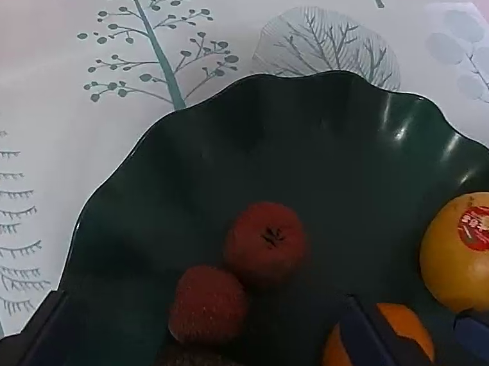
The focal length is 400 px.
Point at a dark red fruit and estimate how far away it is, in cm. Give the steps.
Location: (211, 304)
Endpoints: (199, 343), (219, 268)
Span in pixels = sqrt((219 - 199)^2 + (343 - 268)^2) = 78 px
Physical span: about 2.8 cm
Distance = focal length * physical span / span in pixels = 400 * 2.8 / 78 = 14.4 cm
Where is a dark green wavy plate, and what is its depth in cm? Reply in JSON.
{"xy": [368, 163], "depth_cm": 18.0}
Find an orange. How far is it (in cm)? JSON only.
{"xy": [475, 250], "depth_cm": 13.0}
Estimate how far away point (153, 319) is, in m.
0.151
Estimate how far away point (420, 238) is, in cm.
17.1
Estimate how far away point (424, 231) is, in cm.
17.1
